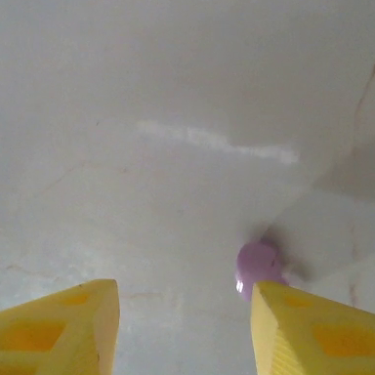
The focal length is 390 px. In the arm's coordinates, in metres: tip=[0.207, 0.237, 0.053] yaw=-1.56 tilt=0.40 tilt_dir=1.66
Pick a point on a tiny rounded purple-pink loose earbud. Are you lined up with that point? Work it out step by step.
Tiny rounded purple-pink loose earbud: at (260, 263)
Going straight down, the gripper lands at: (233, 209)
Error right in the image ≈ 0.012 m
Error up in the image ≈ -0.014 m
Image right, in the arm's axes = (cos(yaw), sin(yaw)) = (cos(-1.56), sin(-1.56)) = (0.011, -1.000)
Image up, in the arm's axes = (-sin(yaw), cos(yaw)) = (1.000, 0.011)
Move = error right · image right + error up · image up = 0.012 · (0.011, -1.000) + (-0.014) · (1.000, 0.011) = (-0.014, -0.012) m
Target = tip + move = (0.207, 0.237) + (-0.014, -0.012) = (0.193, 0.225) m
Length of the move = √((-0.014)² + (-0.012)²) = 0.018 m
Lined up (within 0.02 m)? 0.018 < 0.02, so yes
